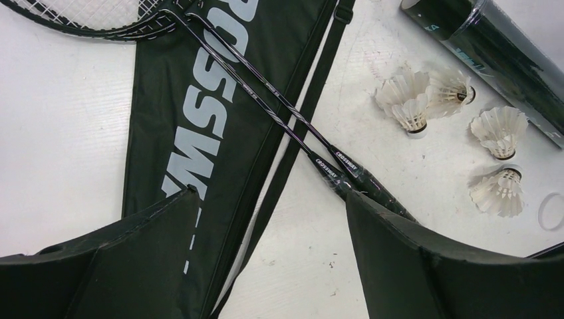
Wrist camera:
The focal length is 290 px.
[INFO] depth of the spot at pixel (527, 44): 354 mm
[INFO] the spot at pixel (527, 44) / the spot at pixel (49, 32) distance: 535 mm
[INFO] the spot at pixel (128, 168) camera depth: 304 mm
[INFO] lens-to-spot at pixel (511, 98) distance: 400 mm
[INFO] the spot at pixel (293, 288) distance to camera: 379 mm
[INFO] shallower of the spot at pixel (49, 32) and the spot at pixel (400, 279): the spot at pixel (400, 279)
